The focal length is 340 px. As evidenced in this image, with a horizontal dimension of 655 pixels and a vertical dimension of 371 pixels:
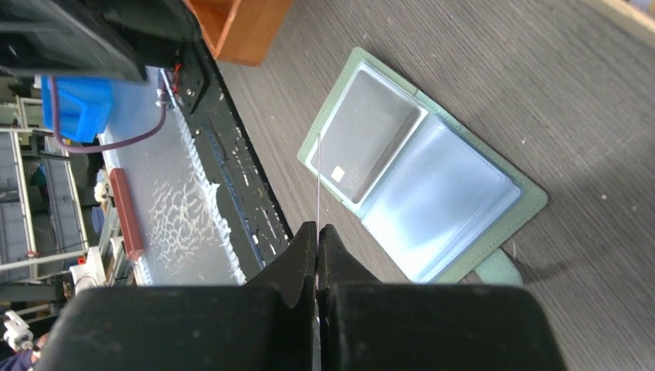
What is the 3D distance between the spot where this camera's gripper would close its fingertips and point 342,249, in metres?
0.042

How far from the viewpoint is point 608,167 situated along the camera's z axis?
15.6 cm

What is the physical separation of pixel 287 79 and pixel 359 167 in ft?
0.413

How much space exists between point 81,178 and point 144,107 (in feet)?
6.044

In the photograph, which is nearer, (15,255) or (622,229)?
(622,229)

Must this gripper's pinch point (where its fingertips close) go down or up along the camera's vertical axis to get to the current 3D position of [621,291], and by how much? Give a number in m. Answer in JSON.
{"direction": "down", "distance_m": 0.030}

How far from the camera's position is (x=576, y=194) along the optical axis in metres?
0.165

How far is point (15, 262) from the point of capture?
301.0 cm

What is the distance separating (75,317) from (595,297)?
0.210 m

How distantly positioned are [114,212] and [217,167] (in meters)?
0.496

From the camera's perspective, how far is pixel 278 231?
351 mm

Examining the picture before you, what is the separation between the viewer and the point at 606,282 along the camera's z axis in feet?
0.526

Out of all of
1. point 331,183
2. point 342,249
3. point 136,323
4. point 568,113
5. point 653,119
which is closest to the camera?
point 136,323

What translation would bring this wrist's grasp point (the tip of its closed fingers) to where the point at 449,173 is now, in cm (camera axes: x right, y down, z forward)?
(7.9, -2.8, 5.2)

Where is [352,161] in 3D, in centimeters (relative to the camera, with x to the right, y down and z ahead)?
(2.2, -2.1, 25.4)

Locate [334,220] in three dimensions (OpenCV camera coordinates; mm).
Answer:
(10, 27, 290)

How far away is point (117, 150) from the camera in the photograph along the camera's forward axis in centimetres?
78.0

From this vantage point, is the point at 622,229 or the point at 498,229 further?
the point at 498,229

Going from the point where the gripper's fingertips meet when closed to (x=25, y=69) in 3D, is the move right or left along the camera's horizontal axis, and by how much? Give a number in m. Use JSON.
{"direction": "left", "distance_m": 0.146}

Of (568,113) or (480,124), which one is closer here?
(568,113)

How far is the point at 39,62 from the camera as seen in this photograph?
0.167 metres

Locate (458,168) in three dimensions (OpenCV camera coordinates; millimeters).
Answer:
(80, -12, 197)

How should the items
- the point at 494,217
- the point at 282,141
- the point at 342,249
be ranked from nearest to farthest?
the point at 342,249
the point at 494,217
the point at 282,141

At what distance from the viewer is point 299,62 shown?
304 mm

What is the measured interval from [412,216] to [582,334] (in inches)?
4.22

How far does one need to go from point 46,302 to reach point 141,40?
0.880 meters

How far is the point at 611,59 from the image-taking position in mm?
151
